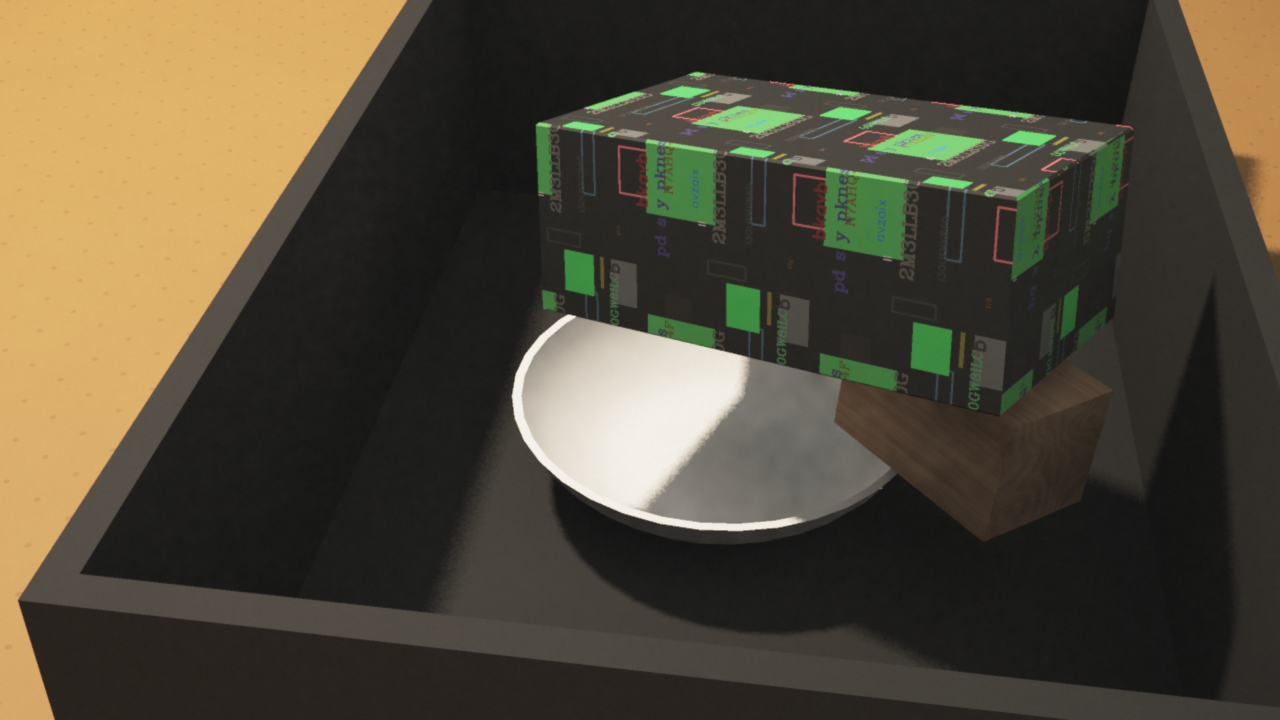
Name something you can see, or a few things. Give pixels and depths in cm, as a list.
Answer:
- box [838,231]: 43.6 cm

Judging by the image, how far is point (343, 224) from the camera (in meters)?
0.517

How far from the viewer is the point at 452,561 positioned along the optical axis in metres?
0.520

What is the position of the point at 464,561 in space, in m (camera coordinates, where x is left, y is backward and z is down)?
(0.059, -0.520, 0.067)

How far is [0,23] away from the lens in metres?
0.868

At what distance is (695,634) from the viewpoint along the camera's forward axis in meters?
0.494

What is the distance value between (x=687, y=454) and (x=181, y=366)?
0.679 ft

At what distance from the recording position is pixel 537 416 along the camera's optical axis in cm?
54.5

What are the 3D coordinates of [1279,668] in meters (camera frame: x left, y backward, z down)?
(-0.160, -0.388, 0.077)

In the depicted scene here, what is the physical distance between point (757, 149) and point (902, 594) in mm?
159

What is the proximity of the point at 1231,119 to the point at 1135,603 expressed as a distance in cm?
37.8

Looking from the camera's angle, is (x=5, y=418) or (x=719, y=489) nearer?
(x=719, y=489)

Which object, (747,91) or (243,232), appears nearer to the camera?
(747,91)

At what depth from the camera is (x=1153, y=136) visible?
1.944 ft

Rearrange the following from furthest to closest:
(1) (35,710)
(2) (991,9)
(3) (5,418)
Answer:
(2) (991,9)
(3) (5,418)
(1) (35,710)

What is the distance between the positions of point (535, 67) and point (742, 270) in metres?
0.255

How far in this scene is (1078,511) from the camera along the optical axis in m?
0.545

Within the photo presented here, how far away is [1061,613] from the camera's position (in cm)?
50.4
